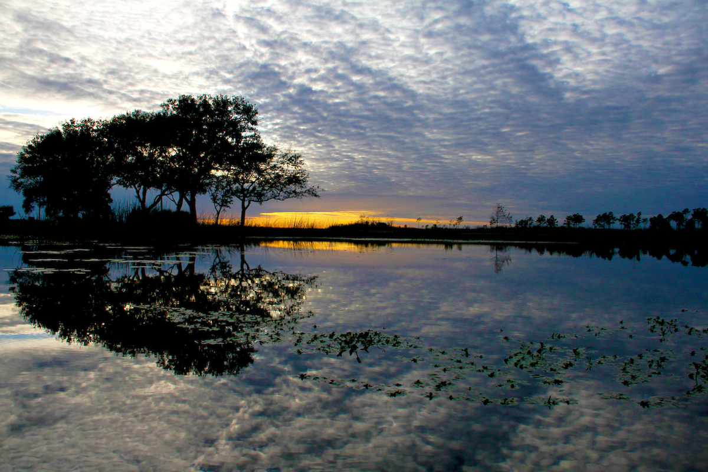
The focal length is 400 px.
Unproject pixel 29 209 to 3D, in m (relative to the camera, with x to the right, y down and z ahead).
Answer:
(-48.86, -3.96, 60.50)

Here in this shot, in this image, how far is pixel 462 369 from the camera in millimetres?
6020

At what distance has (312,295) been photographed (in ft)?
37.4

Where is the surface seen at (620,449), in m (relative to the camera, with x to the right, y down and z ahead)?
(2.66, 2.14, 4.02)

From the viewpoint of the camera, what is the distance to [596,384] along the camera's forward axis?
5.63 m

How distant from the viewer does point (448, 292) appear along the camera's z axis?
1220 centimetres

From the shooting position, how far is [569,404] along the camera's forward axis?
4977 millimetres

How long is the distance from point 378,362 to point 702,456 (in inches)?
150

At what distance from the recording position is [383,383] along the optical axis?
545 cm

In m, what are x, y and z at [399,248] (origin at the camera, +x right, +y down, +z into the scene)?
(3.64, 1.02, 32.34)

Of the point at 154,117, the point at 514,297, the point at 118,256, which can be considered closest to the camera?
the point at 514,297

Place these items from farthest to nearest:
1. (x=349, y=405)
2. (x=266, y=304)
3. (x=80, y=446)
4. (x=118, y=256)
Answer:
(x=118, y=256) > (x=266, y=304) > (x=349, y=405) > (x=80, y=446)

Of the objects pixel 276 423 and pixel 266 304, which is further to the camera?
pixel 266 304

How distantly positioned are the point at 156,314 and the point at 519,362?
7.25 meters

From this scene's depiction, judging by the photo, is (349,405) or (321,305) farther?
(321,305)

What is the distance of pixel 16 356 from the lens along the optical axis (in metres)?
6.17

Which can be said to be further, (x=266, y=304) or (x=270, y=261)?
(x=270, y=261)

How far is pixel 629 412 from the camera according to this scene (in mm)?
4809

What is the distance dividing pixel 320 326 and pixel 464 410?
3.99 metres

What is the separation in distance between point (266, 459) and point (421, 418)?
1.77 meters

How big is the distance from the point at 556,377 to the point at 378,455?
3.46 metres

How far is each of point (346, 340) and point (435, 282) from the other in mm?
7502

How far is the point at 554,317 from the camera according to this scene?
963 centimetres
